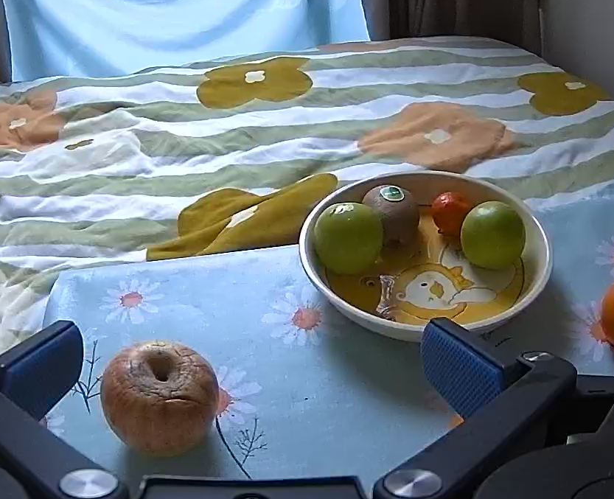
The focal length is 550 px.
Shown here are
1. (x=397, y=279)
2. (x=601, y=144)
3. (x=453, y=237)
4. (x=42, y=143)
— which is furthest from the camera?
(x=42, y=143)

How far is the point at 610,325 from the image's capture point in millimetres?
348

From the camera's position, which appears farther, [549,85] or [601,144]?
[549,85]

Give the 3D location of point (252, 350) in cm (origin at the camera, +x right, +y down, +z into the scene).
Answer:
(-3.9, 7.3, 39.1)

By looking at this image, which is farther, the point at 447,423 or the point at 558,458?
the point at 447,423

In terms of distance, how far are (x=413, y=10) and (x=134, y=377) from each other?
5.043ft

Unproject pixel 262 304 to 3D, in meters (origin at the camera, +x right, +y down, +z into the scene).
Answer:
(-0.035, 0.043, 0.429)

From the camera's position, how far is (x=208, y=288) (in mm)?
447

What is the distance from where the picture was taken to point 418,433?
0.328 m

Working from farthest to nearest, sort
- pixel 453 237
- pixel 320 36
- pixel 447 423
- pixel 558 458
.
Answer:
pixel 320 36, pixel 453 237, pixel 447 423, pixel 558 458

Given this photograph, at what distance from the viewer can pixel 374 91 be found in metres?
1.154

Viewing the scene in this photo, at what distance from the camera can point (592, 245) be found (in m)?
0.452

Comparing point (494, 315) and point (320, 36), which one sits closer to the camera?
point (494, 315)

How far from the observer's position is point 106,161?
1.007m

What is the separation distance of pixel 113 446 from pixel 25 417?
0.284 metres

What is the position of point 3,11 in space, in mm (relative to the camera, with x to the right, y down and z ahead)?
(-920, -720, 1377)

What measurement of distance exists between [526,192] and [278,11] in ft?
3.605

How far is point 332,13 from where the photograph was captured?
164.3 centimetres

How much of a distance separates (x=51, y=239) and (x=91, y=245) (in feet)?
0.285

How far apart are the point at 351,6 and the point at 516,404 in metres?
1.754

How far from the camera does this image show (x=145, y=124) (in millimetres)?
1091

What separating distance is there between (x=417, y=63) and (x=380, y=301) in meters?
0.983

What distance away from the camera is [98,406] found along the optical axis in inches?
13.93
